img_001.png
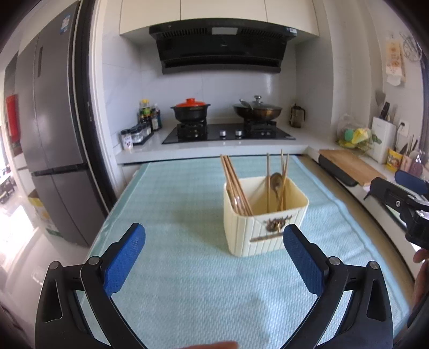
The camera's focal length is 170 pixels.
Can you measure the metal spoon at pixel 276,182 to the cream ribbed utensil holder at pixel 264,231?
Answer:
I get 13.4 centimetres.
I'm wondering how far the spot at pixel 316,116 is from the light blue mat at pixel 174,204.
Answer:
About 107.1 centimetres.
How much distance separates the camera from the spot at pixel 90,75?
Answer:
That's 48.8 centimetres.
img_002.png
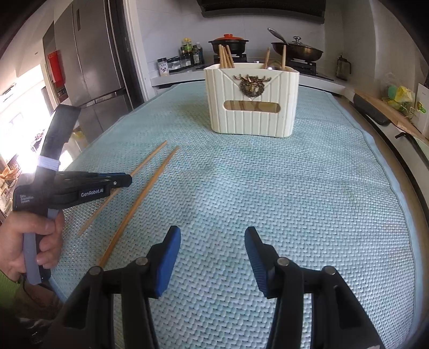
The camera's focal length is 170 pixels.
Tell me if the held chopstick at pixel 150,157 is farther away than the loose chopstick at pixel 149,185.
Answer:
yes
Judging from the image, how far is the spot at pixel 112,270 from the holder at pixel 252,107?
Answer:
About 28.1 centimetres.
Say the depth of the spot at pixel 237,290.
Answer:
It's about 12.3 centimetres away.
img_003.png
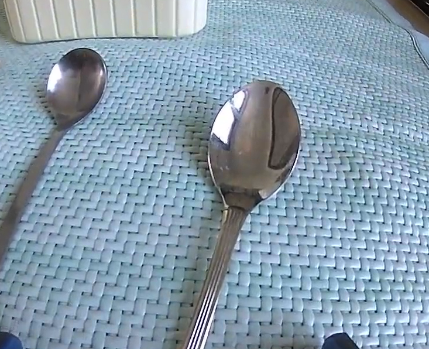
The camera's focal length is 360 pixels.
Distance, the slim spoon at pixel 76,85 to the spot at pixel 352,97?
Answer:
Around 17.1 centimetres.
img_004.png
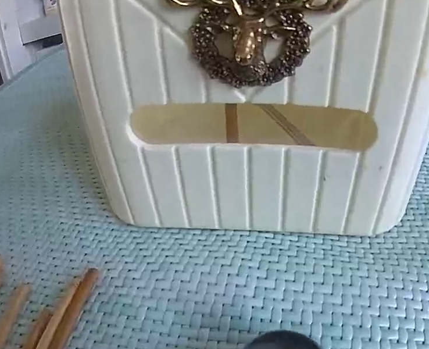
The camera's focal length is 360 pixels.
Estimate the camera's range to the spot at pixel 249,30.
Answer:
It's roughly 10.7 centimetres from the lens.
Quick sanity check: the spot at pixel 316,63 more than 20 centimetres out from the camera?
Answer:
no
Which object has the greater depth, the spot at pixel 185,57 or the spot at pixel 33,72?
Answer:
The spot at pixel 33,72 is farther.
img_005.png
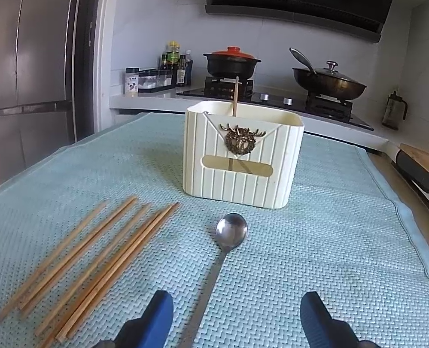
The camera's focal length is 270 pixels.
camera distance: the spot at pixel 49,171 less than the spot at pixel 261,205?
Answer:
no
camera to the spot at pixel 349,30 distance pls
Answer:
It's about 104.9 centimetres away.
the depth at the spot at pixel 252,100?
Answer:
Close to 101.5 centimetres.
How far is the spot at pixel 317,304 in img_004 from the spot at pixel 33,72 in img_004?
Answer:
54.9 centimetres
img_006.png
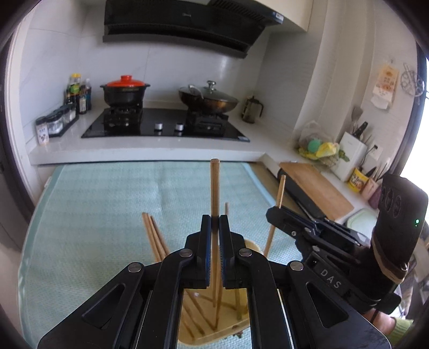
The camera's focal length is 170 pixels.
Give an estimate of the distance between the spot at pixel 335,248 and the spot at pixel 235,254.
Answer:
My estimate is 9.3 centimetres.
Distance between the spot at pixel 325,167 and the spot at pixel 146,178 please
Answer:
It comes to 89.3 centimetres.
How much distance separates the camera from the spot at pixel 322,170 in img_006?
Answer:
About 73.4 centimetres.
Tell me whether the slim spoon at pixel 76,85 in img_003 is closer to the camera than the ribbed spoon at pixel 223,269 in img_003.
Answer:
no
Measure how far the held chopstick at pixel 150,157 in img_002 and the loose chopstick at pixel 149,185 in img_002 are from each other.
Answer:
Roughly 7.2 centimetres in a straight line.
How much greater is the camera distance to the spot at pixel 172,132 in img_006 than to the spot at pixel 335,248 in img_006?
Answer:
Around 55.6 centimetres deeper.
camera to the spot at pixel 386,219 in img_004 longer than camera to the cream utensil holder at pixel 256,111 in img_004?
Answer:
yes
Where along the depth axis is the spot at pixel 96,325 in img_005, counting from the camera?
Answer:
Roughly 17.5 centimetres.
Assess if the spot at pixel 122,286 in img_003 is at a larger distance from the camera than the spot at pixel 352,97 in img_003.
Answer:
no
